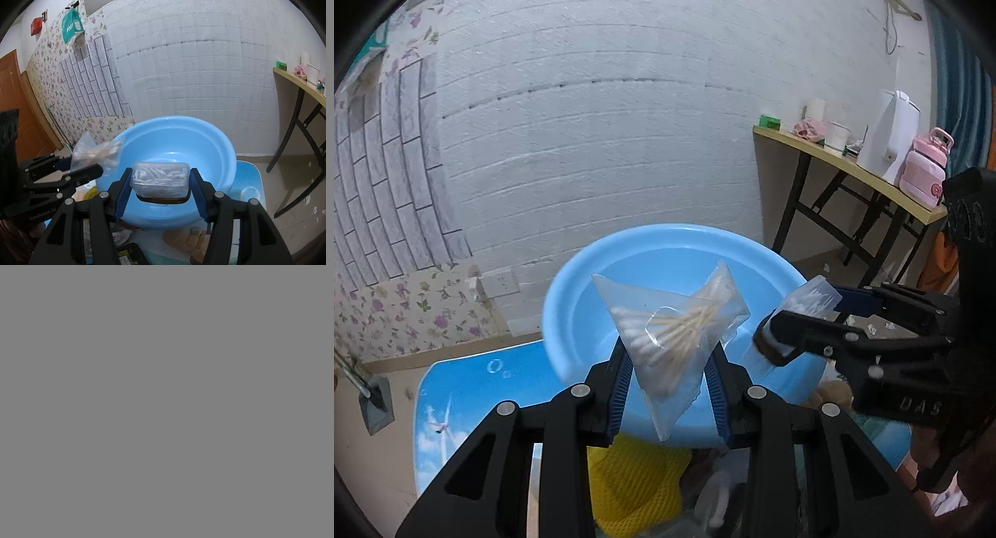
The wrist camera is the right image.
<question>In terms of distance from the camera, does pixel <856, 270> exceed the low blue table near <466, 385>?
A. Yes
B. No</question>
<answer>A</answer>
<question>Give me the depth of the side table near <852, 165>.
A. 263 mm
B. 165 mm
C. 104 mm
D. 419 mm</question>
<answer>D</answer>
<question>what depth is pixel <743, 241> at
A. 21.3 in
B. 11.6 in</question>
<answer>B</answer>
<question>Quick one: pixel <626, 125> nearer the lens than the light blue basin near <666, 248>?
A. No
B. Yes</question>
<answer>A</answer>
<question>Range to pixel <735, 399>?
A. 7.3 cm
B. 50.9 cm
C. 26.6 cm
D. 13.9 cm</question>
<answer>A</answer>
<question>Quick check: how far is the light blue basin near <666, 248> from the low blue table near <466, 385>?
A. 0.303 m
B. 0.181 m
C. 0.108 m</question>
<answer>A</answer>
